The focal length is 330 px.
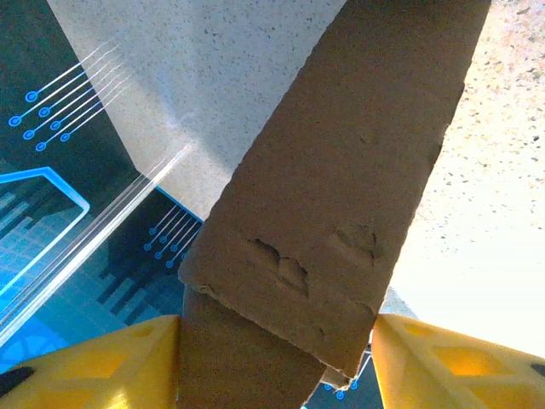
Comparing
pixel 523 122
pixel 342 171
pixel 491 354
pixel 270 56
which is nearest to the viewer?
pixel 491 354

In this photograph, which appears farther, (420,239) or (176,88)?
(176,88)

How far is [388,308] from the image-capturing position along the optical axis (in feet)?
1.65

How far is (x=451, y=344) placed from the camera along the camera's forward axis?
0.07m

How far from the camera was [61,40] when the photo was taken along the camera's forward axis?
449 mm

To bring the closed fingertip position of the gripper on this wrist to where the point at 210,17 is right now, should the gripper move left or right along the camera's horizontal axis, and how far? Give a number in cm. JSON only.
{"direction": "left", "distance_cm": 4.9}

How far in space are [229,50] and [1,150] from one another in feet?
1.39

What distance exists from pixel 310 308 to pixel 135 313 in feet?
2.72

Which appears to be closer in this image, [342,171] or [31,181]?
[342,171]

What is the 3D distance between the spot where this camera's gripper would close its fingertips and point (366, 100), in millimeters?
70

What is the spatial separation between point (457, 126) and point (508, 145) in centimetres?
2.8

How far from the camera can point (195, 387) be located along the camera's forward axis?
0.08 metres

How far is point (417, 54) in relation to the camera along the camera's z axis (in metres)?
0.10

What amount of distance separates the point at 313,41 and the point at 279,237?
171 millimetres

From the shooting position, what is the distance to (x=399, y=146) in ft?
0.30

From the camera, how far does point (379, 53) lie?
0.10m

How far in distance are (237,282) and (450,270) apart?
0.984 ft

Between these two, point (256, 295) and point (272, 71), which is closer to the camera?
point (256, 295)

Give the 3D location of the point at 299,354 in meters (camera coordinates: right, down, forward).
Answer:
(0.006, 0.036, 0.081)

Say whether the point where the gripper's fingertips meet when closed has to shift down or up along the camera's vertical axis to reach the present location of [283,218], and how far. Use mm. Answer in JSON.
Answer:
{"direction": "up", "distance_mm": 32}

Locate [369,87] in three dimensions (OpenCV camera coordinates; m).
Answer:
(0.028, -0.035, 0.096)

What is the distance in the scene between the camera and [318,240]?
0.09 meters

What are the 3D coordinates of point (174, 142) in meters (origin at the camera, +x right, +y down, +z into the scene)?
(-0.152, -0.100, 0.512)

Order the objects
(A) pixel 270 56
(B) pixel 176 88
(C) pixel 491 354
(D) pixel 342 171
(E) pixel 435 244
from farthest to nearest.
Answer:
(B) pixel 176 88 > (E) pixel 435 244 > (A) pixel 270 56 > (D) pixel 342 171 > (C) pixel 491 354

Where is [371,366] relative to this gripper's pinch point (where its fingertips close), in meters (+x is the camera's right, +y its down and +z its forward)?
(0.249, 0.372, 0.755)

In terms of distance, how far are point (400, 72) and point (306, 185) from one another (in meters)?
0.04

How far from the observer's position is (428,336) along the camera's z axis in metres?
0.07
